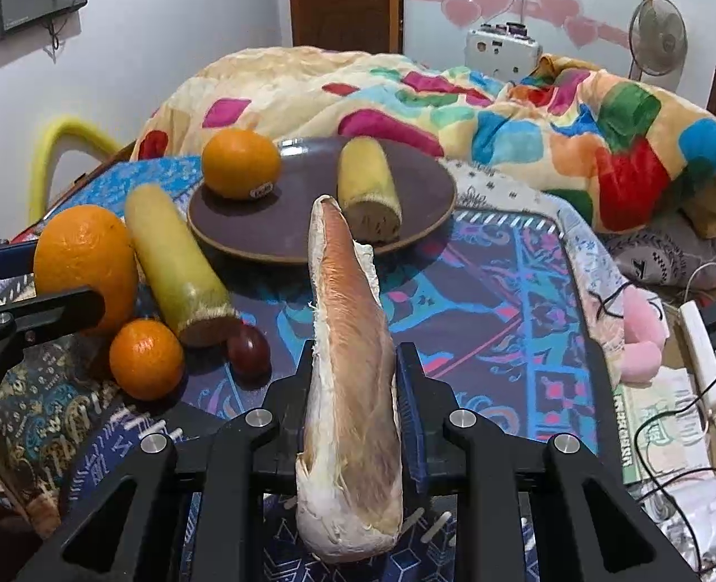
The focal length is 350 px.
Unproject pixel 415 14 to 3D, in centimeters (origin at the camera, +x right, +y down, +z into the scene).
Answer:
(33.3, -154.1, 147.5)

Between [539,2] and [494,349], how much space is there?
6.866 ft

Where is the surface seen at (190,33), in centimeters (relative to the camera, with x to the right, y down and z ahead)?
(-90.6, -136.8, 131.8)

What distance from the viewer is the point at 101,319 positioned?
12.3 cm

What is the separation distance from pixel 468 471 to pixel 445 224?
192 mm

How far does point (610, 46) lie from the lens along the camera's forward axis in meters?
1.183

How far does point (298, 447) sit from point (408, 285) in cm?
13.1

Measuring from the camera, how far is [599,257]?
1.223 feet

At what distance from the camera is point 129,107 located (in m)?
1.136

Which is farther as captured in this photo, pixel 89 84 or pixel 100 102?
pixel 100 102

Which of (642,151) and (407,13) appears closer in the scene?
(642,151)

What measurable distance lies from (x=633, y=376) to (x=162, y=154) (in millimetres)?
895

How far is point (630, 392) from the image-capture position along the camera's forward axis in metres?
0.297

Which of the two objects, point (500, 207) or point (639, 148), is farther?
point (639, 148)

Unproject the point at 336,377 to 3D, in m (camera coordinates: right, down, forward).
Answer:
(-0.005, 0.020, 0.079)

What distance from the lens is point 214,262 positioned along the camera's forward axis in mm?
206

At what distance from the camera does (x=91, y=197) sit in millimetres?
303

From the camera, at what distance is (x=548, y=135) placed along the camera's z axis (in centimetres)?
46.0

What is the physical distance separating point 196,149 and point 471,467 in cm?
65.6

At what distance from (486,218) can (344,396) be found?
20.1cm

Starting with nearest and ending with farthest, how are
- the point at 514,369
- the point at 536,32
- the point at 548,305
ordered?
the point at 514,369
the point at 548,305
the point at 536,32

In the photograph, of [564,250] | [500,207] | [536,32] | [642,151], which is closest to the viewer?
[564,250]

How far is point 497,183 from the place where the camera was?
263 millimetres
